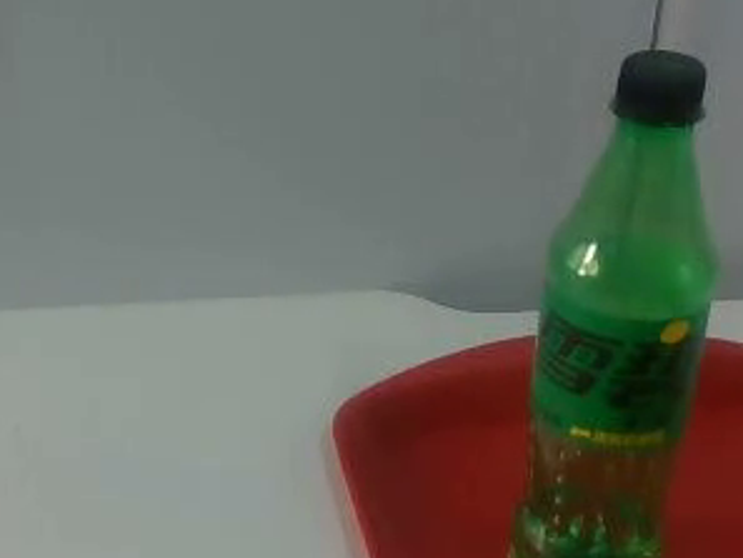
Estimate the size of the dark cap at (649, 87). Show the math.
Physical span ≈ 2.8 cm
Opposite edges: (616, 87), (704, 87)
Span in the image = 704 − 616 = 88 px
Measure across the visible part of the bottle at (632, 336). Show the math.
Physical span ≈ 5.8 cm
Opposite edges: (540, 319), (700, 350)
Span in the image = √((700 − 540)² + (350 − 319)²) = 163 px
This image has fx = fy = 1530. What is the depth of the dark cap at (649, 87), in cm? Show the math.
Distance from the camera = focal length × physical span ÷ span in the image = 1530 × 2.8 ÷ 88 = 48.7 cm
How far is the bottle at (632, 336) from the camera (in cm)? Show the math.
Distance from the camera = focal length × physical span ÷ span in the image = 1530 × 5.8 ÷ 163 = 54.4 cm
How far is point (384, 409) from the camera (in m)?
0.738
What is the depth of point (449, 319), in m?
0.828
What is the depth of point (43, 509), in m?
0.698
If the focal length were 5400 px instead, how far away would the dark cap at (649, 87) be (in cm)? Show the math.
Distance from the camera = focal length × physical span ÷ span in the image = 5400 × 2.8 ÷ 88 = 171.8 cm
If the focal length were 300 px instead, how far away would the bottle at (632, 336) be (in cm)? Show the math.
Distance from the camera = focal length × physical span ÷ span in the image = 300 × 5.8 ÷ 163 = 10.7 cm
